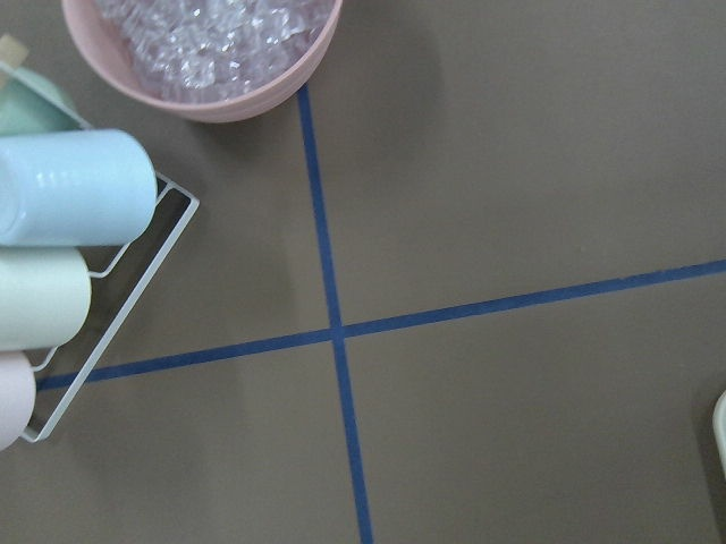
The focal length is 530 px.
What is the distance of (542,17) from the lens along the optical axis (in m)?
0.42

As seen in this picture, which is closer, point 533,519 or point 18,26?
point 533,519

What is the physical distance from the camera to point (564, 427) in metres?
0.40

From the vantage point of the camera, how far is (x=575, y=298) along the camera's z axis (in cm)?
40.6

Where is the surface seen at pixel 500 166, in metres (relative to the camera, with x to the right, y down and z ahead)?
(0.108, -0.086, 0.414)

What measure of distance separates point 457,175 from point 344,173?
0.09 metres

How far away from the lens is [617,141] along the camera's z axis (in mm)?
413

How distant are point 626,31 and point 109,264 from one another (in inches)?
17.63

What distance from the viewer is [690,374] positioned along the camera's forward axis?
1.314 ft

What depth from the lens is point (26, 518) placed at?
1.327 ft

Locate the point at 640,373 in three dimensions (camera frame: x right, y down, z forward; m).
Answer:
(0.211, 0.075, 0.401)

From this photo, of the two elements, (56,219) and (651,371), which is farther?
(651,371)

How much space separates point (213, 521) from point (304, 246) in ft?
0.73

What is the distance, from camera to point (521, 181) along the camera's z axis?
0.41 meters

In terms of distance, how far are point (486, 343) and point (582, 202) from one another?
13.4 cm

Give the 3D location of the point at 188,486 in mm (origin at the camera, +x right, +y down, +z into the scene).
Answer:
(-134, 162, 404)

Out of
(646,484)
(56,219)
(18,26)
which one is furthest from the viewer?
(18,26)

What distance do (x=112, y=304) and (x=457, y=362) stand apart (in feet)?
0.89

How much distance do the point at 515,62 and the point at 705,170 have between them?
170 millimetres

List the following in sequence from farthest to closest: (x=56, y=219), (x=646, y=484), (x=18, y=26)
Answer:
(x=18, y=26), (x=646, y=484), (x=56, y=219)

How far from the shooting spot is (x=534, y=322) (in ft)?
1.33

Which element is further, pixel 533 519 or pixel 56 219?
pixel 533 519

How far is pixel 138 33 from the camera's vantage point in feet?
1.21
